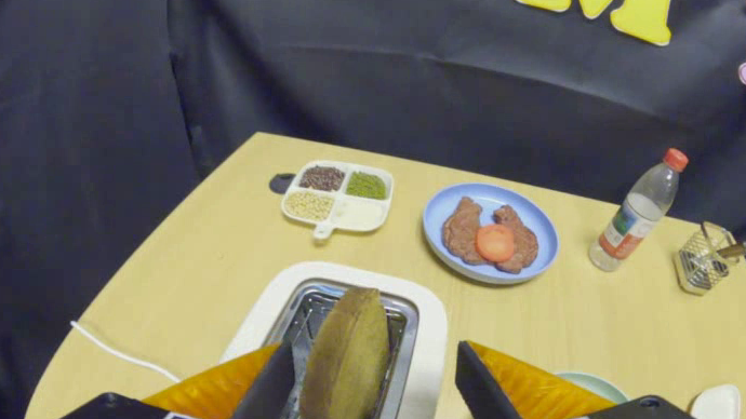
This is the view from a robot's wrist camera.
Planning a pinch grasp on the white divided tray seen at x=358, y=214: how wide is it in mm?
The white divided tray seen at x=358, y=214 is approximately 158 mm in width.
